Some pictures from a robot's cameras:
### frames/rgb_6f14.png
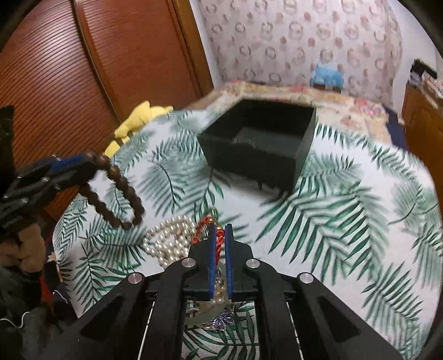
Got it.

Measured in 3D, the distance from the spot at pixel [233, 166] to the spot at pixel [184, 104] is 119.8 centimeters.
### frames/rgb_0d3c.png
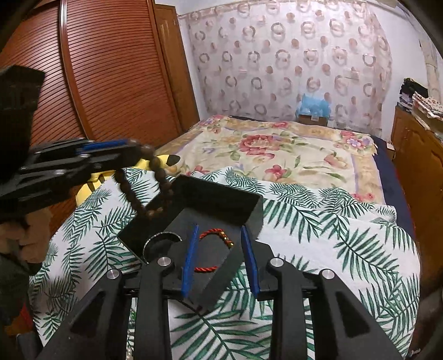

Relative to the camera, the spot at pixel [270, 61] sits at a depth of 147.6 centimeters.
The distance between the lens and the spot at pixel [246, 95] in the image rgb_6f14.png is 119.1 centimeters.
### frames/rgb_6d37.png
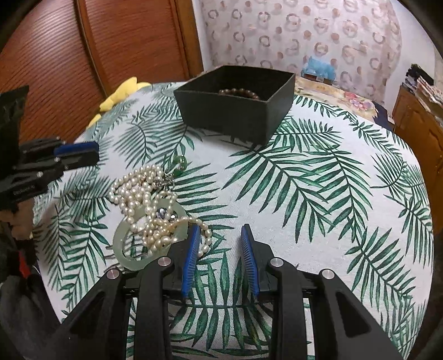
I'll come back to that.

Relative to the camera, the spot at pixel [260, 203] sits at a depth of 14.7 centimeters.
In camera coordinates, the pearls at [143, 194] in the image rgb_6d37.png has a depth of 16.5 centimeters.
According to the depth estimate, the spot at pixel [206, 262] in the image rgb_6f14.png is 8.0 centimeters from the camera.
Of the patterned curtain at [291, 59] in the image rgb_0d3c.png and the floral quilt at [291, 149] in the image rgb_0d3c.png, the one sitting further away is the patterned curtain.
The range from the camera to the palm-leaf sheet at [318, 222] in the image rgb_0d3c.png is 20.1 centimeters.
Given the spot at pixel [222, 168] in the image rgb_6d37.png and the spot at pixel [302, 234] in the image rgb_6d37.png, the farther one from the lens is the spot at pixel [222, 168] in the image rgb_6d37.png.
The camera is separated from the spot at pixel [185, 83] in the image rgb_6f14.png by 116.3 centimeters.
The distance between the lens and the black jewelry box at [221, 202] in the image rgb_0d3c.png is 22.4 centimeters.
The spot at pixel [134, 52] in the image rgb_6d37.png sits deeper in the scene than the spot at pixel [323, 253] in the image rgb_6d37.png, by 63.9 centimeters.
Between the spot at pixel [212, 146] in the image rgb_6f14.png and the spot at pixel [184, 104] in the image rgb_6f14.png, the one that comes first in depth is the spot at pixel [212, 146] in the image rgb_6f14.png.
